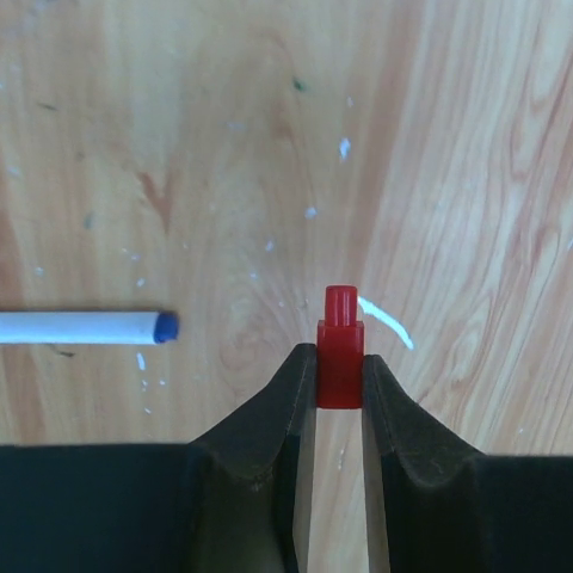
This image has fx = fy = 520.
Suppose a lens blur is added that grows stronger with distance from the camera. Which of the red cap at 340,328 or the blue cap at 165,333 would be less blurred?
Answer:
the red cap
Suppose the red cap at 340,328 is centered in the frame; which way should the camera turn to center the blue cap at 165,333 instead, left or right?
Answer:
left
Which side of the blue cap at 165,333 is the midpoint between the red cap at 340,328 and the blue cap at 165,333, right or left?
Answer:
right
